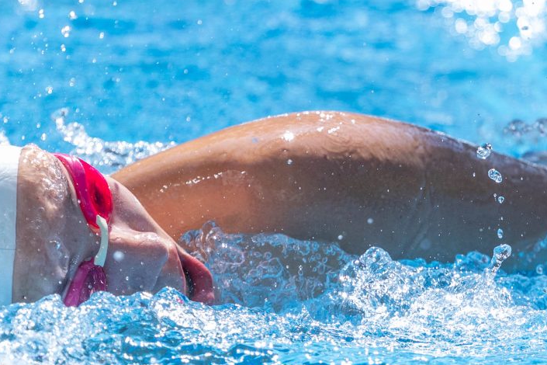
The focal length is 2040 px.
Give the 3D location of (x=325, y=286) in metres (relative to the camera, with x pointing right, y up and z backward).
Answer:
(0.09, -0.19, -3.69)

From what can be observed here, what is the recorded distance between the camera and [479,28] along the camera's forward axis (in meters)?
6.83

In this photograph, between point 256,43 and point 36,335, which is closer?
point 36,335

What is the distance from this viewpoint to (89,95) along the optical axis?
592 centimetres

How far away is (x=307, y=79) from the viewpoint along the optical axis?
6.28m

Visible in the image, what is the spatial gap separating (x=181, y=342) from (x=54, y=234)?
361mm

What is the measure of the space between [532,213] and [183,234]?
749 mm

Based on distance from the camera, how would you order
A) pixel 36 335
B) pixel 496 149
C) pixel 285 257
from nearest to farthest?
pixel 36 335 → pixel 285 257 → pixel 496 149

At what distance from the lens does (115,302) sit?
3216mm

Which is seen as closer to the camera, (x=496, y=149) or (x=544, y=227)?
(x=544, y=227)

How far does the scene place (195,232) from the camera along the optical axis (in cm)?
369

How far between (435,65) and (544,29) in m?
0.55

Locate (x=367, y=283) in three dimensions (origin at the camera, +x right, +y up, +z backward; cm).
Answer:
(17, -18, -368)

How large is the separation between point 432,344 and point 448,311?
7.9 inches

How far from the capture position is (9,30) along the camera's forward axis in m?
6.60

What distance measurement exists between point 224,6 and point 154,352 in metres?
3.83

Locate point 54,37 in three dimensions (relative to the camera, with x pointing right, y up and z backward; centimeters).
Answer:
(-70, 47, -656)

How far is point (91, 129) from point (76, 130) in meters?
0.16

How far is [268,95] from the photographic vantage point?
20.0 ft

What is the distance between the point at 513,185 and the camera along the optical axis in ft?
13.2

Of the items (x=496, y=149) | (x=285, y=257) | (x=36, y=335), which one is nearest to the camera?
(x=36, y=335)

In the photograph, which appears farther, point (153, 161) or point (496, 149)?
point (496, 149)

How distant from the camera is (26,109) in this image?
5.71m
